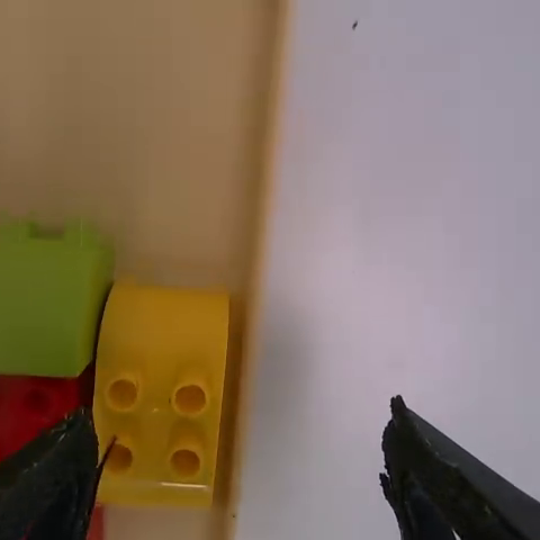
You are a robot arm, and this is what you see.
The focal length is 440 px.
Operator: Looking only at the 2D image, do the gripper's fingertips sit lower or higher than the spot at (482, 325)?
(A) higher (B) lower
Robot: B
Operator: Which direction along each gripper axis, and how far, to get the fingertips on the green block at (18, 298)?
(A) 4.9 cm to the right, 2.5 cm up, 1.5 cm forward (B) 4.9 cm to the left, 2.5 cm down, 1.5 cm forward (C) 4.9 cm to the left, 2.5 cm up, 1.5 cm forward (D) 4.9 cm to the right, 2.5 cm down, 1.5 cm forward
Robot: C
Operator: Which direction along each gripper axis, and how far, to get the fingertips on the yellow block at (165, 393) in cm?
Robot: 1.7 cm to the left, 0.1 cm up, 1.2 cm forward
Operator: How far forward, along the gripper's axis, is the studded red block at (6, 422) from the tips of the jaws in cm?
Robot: 0.9 cm
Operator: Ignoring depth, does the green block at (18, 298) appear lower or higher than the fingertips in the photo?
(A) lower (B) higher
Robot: B
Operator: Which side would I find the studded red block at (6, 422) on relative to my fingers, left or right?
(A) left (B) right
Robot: A
